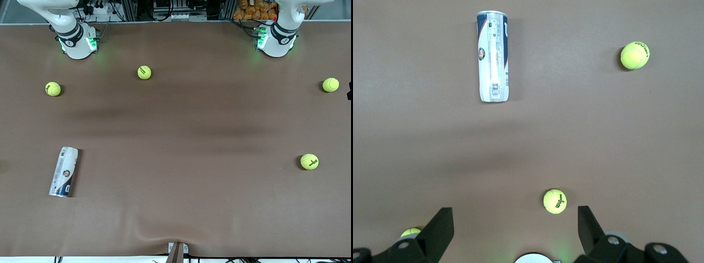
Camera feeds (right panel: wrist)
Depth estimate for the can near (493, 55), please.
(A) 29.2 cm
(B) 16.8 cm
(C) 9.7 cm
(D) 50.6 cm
(D)
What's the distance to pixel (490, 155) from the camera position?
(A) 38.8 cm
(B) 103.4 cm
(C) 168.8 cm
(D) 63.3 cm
(D)
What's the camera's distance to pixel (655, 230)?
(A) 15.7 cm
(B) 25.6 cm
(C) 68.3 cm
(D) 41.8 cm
(C)
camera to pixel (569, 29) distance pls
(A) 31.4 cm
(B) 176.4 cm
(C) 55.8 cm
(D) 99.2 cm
(C)
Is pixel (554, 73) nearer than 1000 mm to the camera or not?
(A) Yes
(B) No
(A)
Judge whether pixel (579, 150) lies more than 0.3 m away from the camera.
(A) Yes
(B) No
(A)
